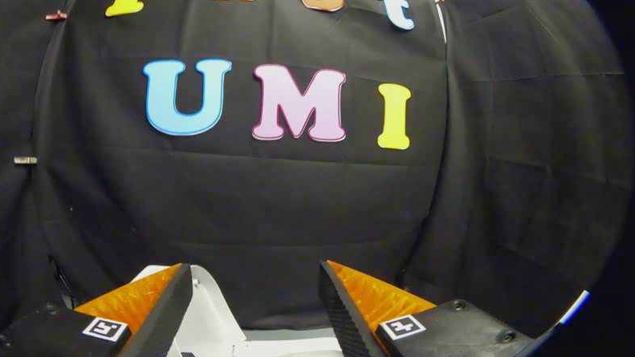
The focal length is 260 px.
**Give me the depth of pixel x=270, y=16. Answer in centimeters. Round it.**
approximately 82cm

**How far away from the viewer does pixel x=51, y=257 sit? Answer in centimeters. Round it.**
approximately 67cm

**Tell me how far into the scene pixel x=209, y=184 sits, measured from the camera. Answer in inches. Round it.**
approximately 33in

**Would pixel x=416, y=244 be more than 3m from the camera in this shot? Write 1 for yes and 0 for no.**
0

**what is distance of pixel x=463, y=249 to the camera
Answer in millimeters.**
approximately 1019mm

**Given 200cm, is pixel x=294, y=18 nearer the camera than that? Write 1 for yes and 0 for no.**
1

